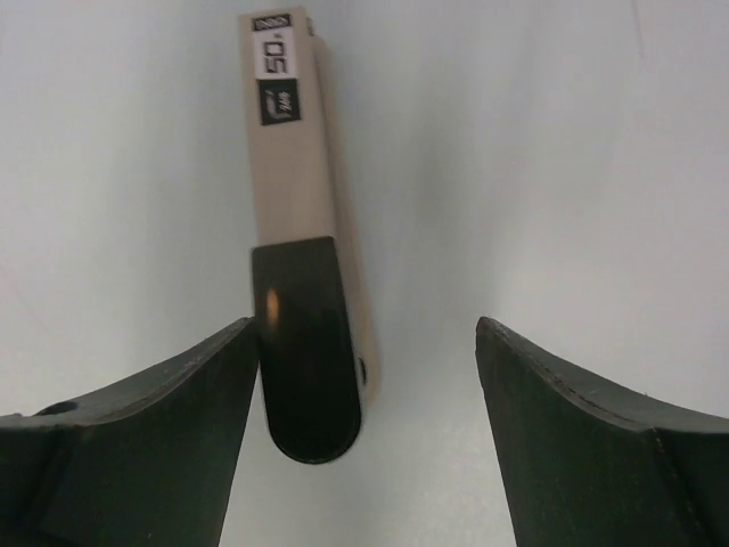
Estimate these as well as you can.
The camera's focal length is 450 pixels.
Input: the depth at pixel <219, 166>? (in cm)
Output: It's 19.6 cm away.
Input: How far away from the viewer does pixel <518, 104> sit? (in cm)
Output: I'd say 19.7 cm.
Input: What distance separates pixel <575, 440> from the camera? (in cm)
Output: Roughly 7.6 cm.
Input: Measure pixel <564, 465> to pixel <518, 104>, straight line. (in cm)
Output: Straight line: 16.3 cm.
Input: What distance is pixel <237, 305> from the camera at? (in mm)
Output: Roughly 191 mm from the viewpoint.
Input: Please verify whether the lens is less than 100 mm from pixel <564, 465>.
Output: Yes
